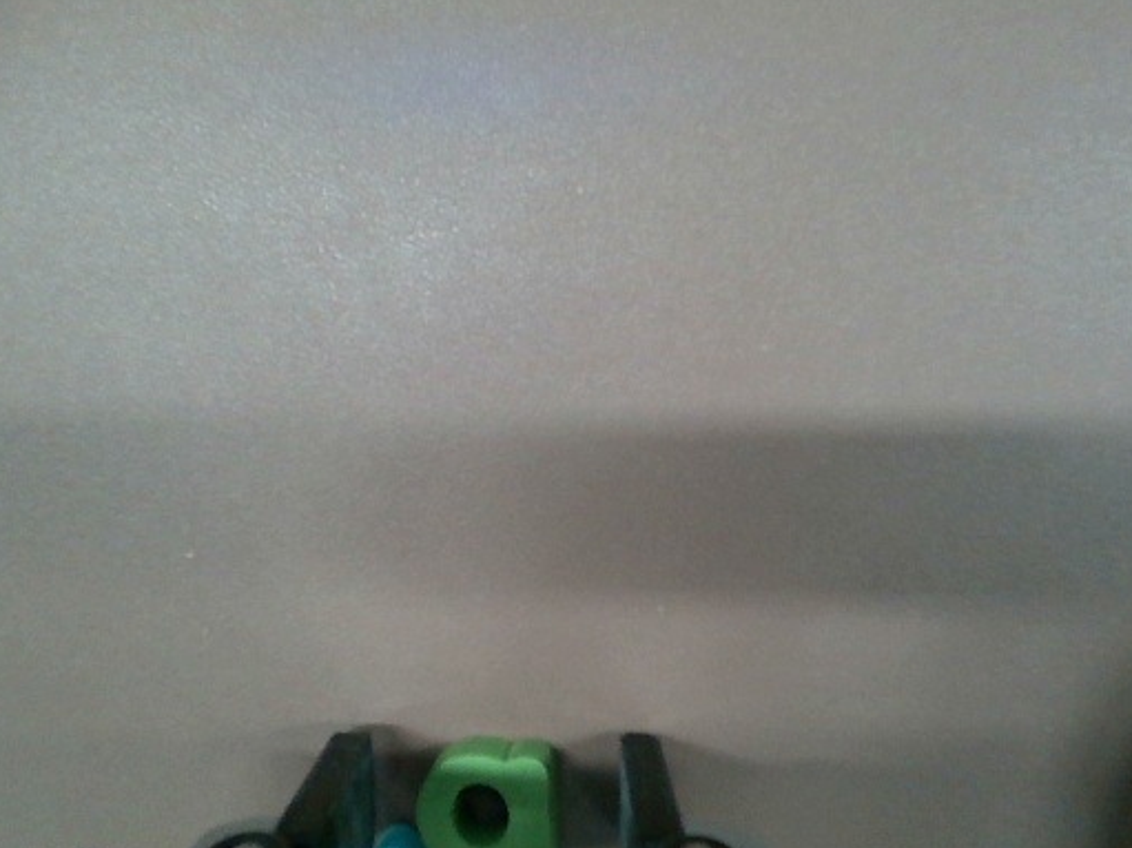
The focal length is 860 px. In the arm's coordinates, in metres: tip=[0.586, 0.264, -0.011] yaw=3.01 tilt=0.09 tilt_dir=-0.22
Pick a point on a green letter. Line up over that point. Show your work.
Green letter: pixel (495, 820)
Spot straight below the gripper: (500, 784)
Error right in the picture ≈ 0.000 m
Error up in the picture ≈ -0.004 m
Picture right, in the arm's axes = (cos(yaw), sin(yaw)) = (cos(3.01), sin(3.01)) = (-0.991, 0.131)
Picture up, in the arm's axes = (-sin(yaw), cos(yaw)) = (-0.131, -0.991)
Move = error right × picture right + error up × picture up = 0.000 × (-0.991, 0.131) + (-0.004) × (-0.131, -0.991) = (0.001, 0.004) m
Target = tip + move = (0.586, 0.264) + (0.001, 0.004) = (0.587, 0.268) m
Distance to move = √(0.001² + 0.004²) = 0.004 m
Lined up before moving (within 0.02 m)? 0.004 < 0.02, so yes
